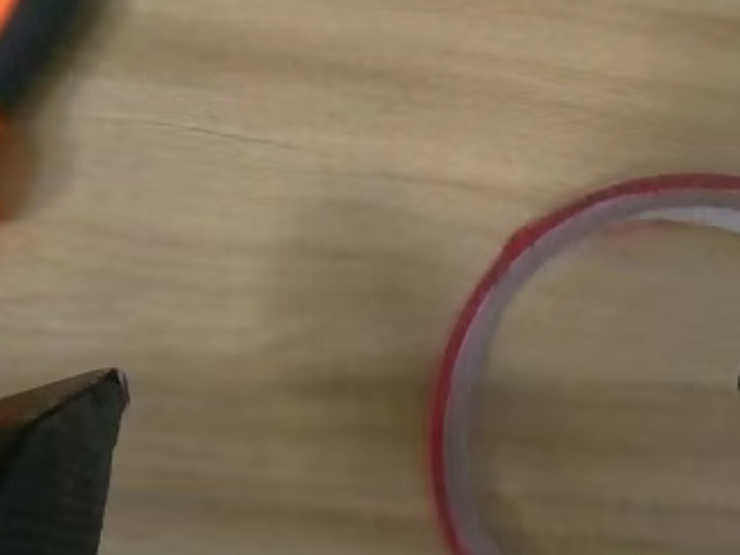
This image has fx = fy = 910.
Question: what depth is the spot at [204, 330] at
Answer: 151 millimeters

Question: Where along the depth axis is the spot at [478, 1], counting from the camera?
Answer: 156 millimeters

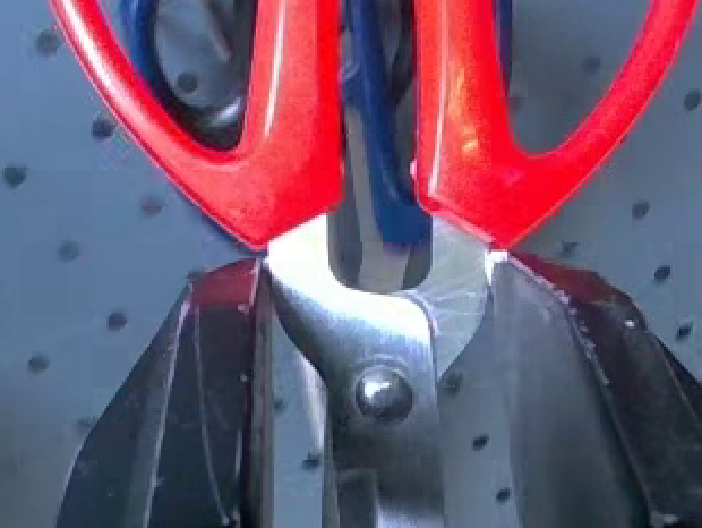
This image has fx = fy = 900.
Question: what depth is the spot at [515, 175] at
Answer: 100 millimeters

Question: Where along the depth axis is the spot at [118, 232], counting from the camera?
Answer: 231 millimeters

